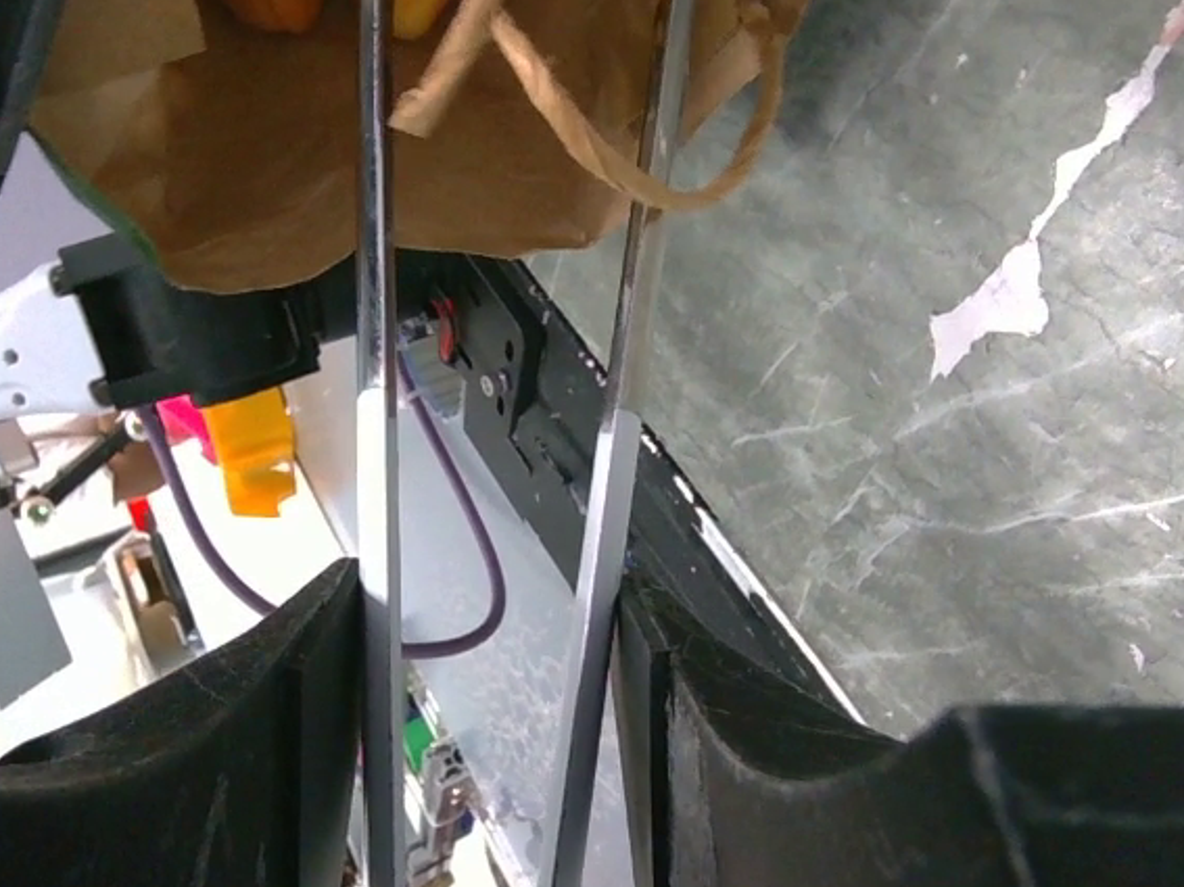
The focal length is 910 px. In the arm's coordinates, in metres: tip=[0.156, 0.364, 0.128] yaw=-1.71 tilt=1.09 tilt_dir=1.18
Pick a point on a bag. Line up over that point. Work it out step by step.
Bag: pixel (247, 145)
Where the gripper would land: (986, 392)
Offset right in the image ≈ -0.089 m
Offset up in the image ≈ 0.048 m
Image right, in the arm's axes = (cos(yaw), sin(yaw)) = (cos(-1.71), sin(-1.71)) = (-0.139, -0.990)
Image up, in the arm's axes = (-sin(yaw), cos(yaw)) = (0.990, -0.139)
Move = offset right × image right + offset up × image up = -0.089 × (-0.139, -0.990) + 0.048 × (0.990, -0.139) = (0.060, 0.081) m
Target = tip + move = (0.156, 0.364) + (0.060, 0.081) = (0.216, 0.445) m
Distance to move = √(0.060² + 0.081²) = 0.101 m
Lined up before moving (within 0.02 m)? 0.101 ≥ 0.02, so no
